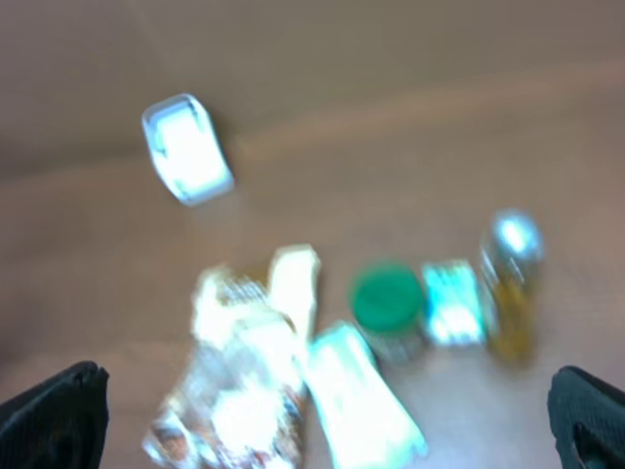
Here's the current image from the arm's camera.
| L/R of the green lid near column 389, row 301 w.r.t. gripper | Right. |
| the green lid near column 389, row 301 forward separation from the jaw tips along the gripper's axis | 0.252 metres. |
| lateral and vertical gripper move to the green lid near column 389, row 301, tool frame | 0.043 metres right / 0.150 metres down. |
